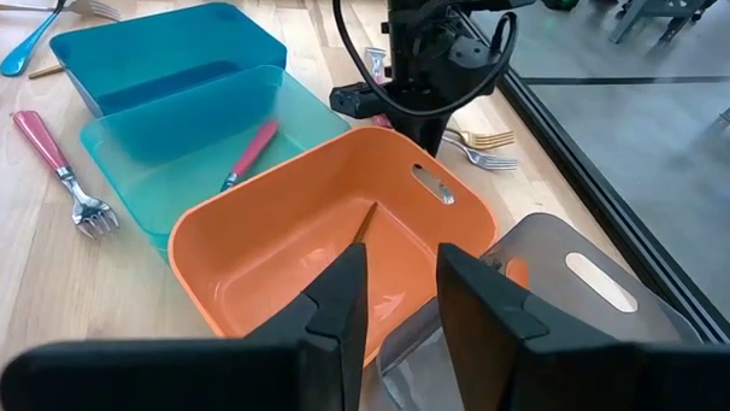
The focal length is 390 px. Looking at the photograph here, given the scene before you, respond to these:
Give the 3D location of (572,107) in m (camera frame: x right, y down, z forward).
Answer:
(1.228, -0.577, 2.310)

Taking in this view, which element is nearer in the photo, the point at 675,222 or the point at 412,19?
the point at 412,19

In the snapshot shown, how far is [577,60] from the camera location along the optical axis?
107.98 inches

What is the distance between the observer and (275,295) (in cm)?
30.2

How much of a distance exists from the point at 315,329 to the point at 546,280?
0.300 meters

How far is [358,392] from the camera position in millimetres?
88

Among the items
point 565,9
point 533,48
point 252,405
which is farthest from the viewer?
point 565,9

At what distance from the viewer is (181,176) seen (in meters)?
0.360

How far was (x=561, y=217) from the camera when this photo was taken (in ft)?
1.386

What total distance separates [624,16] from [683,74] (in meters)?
0.692

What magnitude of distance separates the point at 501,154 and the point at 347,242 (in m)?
0.237

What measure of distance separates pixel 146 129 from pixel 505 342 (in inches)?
14.12

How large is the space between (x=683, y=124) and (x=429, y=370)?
2.939 metres

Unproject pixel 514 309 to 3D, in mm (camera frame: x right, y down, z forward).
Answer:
(26, 18, 69)

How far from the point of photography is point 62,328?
0.261 meters

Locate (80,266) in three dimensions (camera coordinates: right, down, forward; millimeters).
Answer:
(-214, 46, 290)

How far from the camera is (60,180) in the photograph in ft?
1.073

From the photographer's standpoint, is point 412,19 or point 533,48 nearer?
point 412,19

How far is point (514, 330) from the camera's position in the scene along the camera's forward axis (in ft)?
0.205

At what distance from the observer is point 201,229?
0.260 metres

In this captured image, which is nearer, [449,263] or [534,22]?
[449,263]

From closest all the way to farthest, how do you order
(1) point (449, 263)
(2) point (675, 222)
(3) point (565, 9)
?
(1) point (449, 263) → (2) point (675, 222) → (3) point (565, 9)
